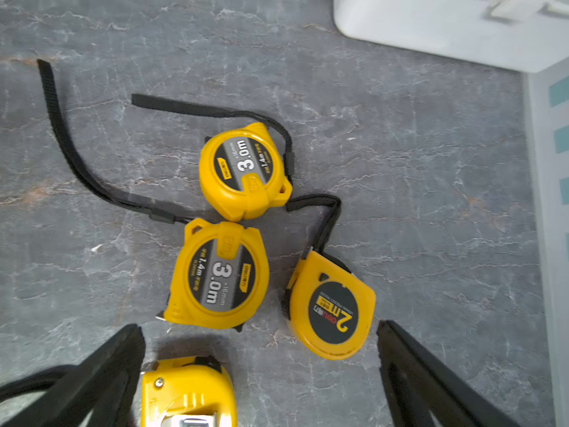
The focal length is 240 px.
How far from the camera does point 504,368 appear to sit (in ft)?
0.73

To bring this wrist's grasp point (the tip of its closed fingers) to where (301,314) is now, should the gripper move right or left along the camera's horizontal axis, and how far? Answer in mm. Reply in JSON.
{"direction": "right", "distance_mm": 20}

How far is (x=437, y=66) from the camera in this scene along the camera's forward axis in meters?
0.27

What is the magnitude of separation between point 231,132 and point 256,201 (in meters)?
0.05

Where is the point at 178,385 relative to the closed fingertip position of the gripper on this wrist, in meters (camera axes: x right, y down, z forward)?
(-0.052, 0.046, 0.040)

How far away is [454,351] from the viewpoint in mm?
214

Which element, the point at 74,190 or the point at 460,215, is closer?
the point at 74,190

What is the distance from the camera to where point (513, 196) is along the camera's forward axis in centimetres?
26.4

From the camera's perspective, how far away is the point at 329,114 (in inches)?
8.83

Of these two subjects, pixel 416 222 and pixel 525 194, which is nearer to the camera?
pixel 416 222

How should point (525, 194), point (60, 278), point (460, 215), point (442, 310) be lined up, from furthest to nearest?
1. point (525, 194)
2. point (460, 215)
3. point (442, 310)
4. point (60, 278)

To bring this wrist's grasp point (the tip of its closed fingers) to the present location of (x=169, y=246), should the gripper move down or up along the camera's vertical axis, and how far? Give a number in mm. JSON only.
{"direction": "up", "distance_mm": 26}

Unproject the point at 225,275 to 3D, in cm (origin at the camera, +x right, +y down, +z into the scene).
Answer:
(-3.7, 3.5, 14.4)

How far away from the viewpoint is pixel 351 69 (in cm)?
24.0

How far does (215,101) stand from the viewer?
196 millimetres

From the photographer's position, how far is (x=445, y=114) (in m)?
0.26

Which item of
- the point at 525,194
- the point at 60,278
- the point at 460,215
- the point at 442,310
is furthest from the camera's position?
the point at 525,194

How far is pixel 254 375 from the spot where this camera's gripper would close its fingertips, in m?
0.09

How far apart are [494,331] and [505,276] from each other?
0.158 ft

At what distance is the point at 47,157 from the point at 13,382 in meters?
0.14

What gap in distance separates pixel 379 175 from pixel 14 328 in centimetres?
28.8

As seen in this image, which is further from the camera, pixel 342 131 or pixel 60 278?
pixel 342 131

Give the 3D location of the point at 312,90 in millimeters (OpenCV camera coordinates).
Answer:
(25, -107, 224)

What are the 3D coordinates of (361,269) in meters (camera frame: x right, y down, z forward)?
(0.061, 0.042, 0.205)

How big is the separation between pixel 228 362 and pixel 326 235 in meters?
0.11

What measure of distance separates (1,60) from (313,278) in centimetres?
27.8

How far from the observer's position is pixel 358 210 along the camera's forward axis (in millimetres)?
214
